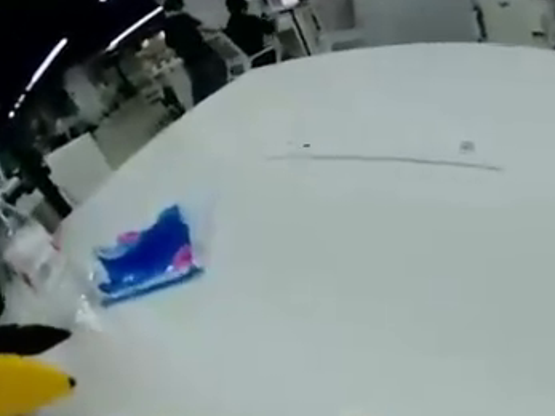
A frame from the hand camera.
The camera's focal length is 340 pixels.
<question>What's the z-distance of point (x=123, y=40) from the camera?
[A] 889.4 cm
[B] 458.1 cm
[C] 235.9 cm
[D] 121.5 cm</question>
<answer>B</answer>
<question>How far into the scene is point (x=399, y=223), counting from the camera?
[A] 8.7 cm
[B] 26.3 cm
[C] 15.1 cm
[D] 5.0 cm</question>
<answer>B</answer>
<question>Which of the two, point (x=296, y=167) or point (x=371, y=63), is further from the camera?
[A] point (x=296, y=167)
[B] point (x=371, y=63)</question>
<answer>B</answer>
